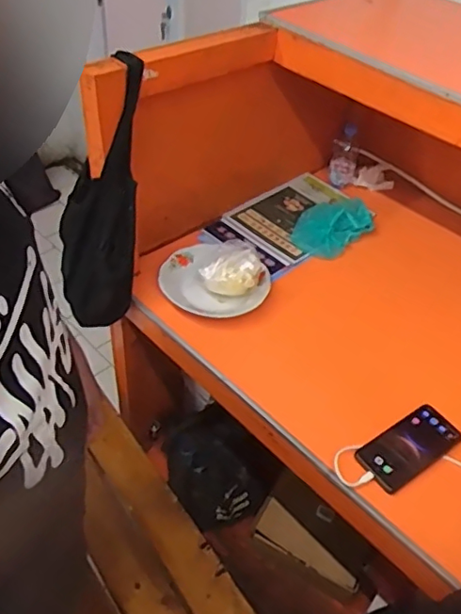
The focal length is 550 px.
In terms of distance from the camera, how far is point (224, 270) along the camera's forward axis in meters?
1.01

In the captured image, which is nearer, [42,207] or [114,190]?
[114,190]

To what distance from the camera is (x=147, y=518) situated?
1102mm

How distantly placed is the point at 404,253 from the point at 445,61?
1.520ft

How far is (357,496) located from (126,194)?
1.976 feet

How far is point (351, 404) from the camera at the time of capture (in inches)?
40.83

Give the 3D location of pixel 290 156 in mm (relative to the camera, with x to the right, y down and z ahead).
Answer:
(138, -347, 1278)

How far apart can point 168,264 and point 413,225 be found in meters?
0.69

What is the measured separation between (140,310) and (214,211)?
0.31 m

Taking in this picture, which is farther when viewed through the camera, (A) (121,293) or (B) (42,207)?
(B) (42,207)

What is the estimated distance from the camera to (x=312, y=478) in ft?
2.74

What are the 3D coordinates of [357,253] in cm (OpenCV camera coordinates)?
(28.0, -11.7, 122.1)

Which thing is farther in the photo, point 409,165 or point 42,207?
point 42,207

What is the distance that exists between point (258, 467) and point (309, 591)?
12.34 inches

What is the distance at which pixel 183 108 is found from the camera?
37.84 inches

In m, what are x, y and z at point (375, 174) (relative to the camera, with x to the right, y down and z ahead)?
(0.360, -0.329, 1.377)

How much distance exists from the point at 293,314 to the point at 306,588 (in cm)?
72.2

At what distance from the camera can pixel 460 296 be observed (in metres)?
1.17

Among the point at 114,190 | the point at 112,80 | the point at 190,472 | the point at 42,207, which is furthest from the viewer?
the point at 42,207

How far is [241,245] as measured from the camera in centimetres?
102.2

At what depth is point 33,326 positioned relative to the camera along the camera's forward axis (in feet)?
1.72

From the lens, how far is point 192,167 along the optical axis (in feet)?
3.54

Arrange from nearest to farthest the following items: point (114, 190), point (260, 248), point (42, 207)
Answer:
point (114, 190) → point (260, 248) → point (42, 207)
